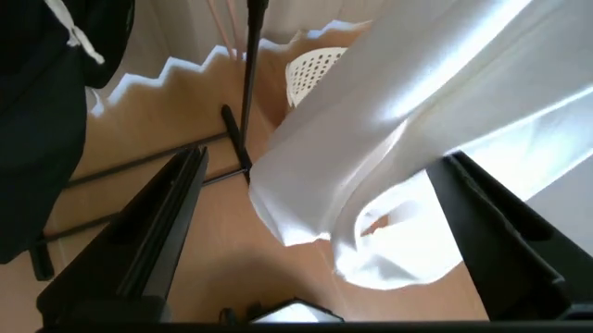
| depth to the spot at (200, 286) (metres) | 1.079 |
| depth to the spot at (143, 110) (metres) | 1.201 |
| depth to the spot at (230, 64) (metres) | 1.344 |
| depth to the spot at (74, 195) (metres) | 1.070 |
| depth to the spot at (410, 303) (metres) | 1.216 |
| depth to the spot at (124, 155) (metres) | 1.139 |
